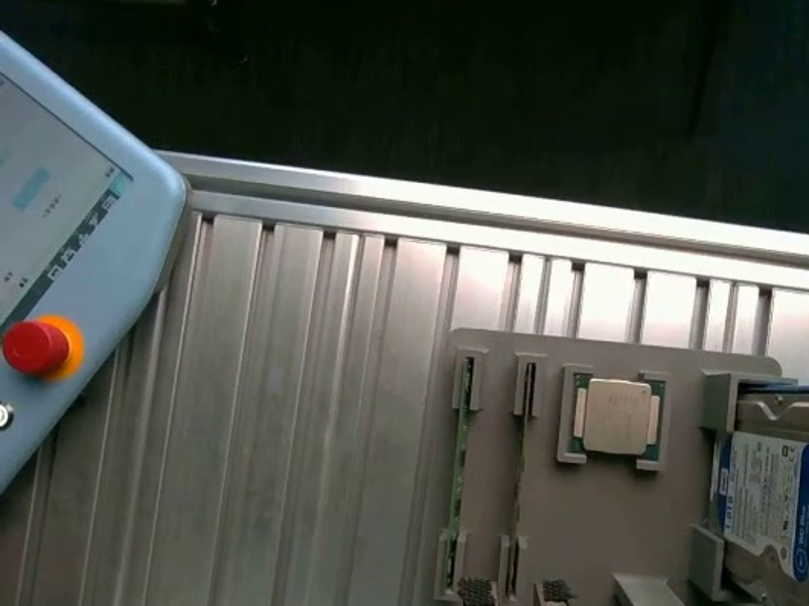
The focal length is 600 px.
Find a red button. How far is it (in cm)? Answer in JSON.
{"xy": [35, 346], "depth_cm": 32.3}
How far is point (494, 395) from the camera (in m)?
0.37
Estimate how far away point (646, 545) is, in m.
0.36
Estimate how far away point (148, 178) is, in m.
0.34
